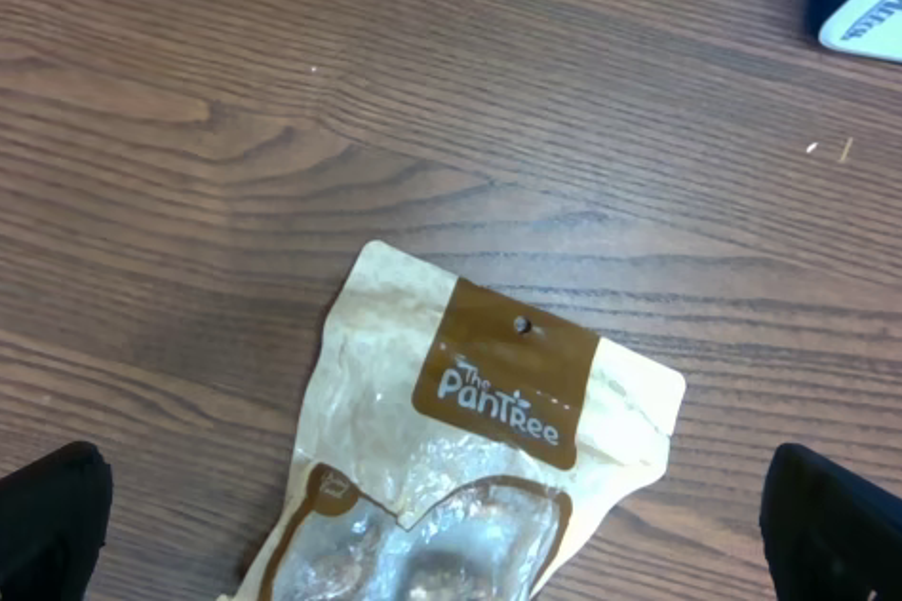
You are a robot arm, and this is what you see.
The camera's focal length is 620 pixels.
For alignment with the packet seen at (488,419), the direction of travel is right.
Depth-wise, along the approach, the packet seen at (488,419) lies in front of the fingers by 14 centimeters.
